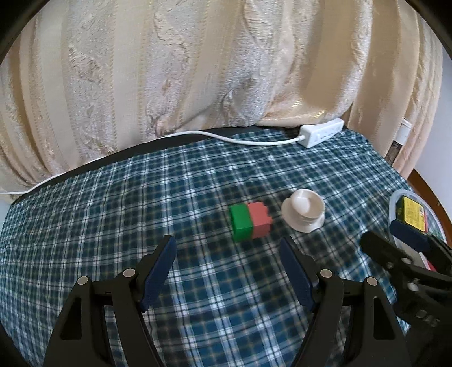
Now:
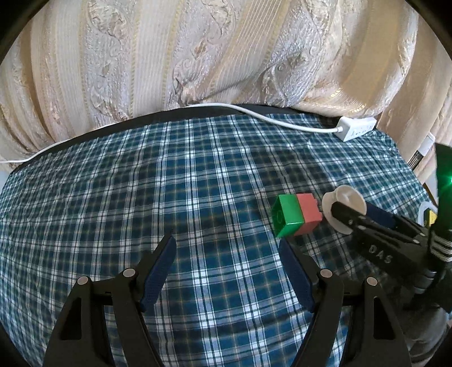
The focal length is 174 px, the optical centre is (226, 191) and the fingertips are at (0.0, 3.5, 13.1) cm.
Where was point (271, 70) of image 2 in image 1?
[229, 95]
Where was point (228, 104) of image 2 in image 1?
[197, 130]
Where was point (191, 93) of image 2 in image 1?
[164, 125]
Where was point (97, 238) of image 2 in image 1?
[96, 253]
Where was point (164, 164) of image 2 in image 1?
[145, 190]
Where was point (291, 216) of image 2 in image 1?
[241, 222]
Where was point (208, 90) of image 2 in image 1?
[177, 121]
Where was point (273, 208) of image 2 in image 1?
[231, 218]
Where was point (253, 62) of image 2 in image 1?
[211, 92]
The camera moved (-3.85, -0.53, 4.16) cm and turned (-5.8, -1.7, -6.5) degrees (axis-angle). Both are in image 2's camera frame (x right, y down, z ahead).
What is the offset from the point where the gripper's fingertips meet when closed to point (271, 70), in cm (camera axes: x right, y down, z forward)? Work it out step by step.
In image 1: (229, 95)
Lens distortion: too large to triangulate
Depth by eye: about 22.2 cm
Right of the camera: about 7.2 cm
Down from the camera: about -19.4 cm
Offset = (right, down, depth) - fingertips = (7.2, -19.4, 22.2) - (0.0, 3.5, 13.1) = (7.2, -22.9, 9.1) cm
Between the fingers? no
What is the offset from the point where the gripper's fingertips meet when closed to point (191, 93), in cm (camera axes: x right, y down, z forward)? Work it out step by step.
In image 1: (164, 125)
Lens distortion: too large to triangulate
Depth by eye: about 27.8 cm
Right of the camera: about -6.5 cm
Down from the camera: about -18.0 cm
Offset = (right, down, depth) - fingertips = (-6.5, -18.0, 27.8) - (0.0, 3.5, 13.1) = (-6.5, -21.5, 14.7) cm
Between the fingers? no
